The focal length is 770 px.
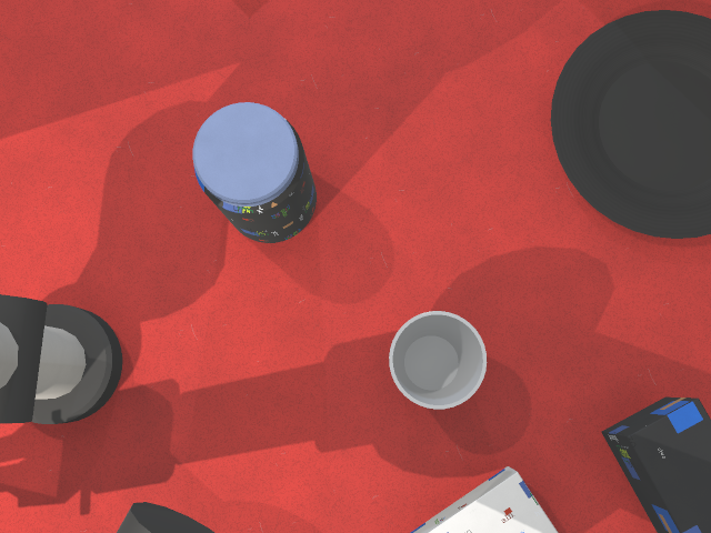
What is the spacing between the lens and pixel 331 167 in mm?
725

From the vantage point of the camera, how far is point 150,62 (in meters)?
0.746

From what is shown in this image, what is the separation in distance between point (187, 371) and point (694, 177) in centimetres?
50.1

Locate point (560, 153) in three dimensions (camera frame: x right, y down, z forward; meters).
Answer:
(0.189, -0.104, 0.706)

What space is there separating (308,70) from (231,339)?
0.266m

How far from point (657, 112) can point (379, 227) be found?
0.932ft

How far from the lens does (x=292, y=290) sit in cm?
70.7

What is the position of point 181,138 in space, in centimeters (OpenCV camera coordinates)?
(-16.5, -12.2, 73.3)

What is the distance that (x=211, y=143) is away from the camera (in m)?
0.577

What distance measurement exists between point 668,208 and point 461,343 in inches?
9.13

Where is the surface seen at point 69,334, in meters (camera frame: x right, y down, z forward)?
(-0.244, 0.058, 0.662)

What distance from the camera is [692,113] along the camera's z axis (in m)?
0.719

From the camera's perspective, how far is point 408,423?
26.98 inches

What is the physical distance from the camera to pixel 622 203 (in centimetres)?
69.9

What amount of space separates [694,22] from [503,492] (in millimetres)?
472

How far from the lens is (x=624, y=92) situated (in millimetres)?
724

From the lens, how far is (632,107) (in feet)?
2.367
